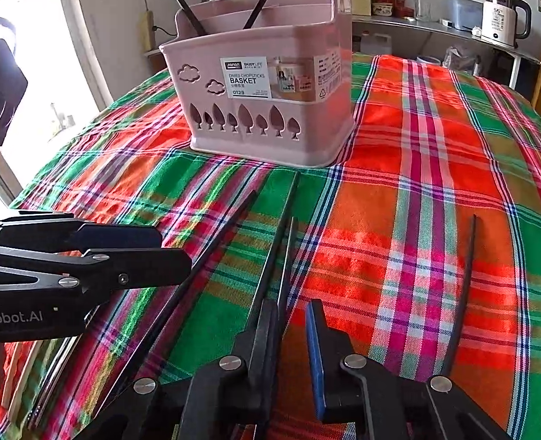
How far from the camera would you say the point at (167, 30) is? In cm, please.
~125.0 cm
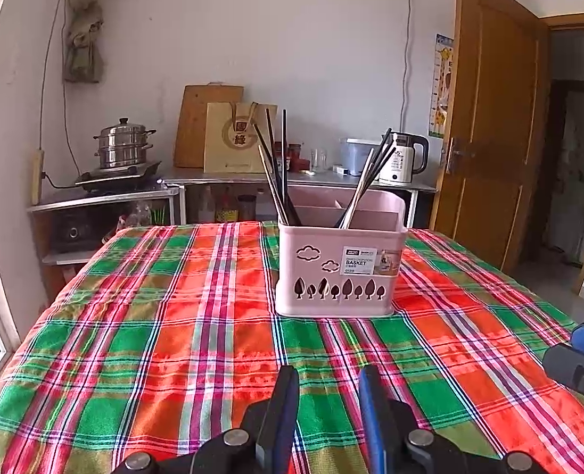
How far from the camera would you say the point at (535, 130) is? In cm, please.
~147.4 cm
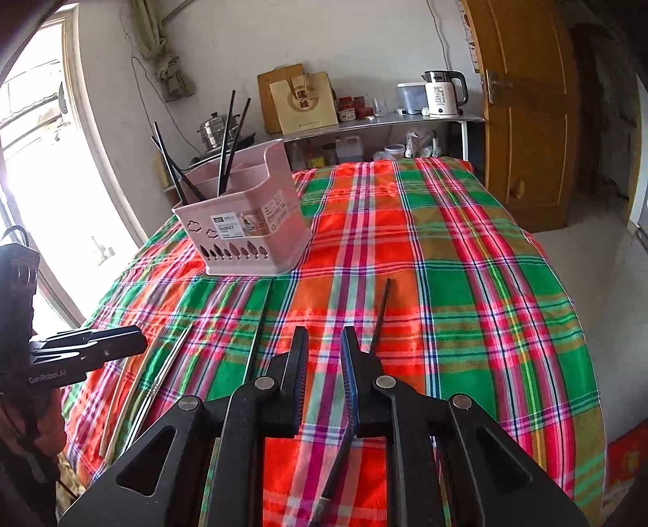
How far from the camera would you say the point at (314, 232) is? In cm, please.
~34.5 cm
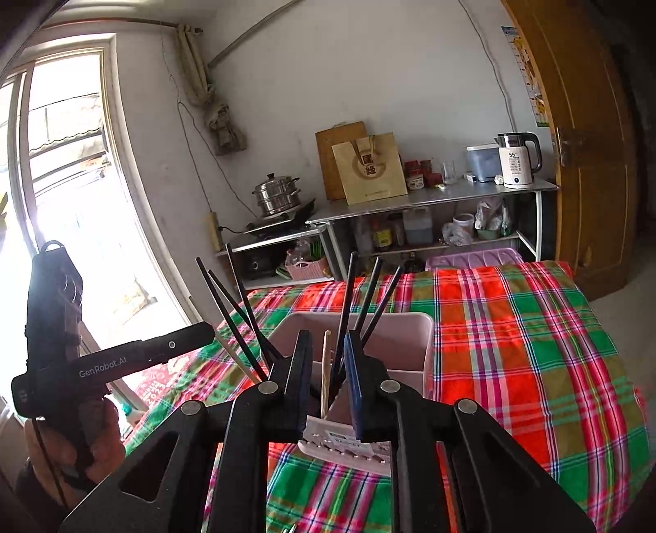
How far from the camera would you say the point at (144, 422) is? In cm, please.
~31.6 cm
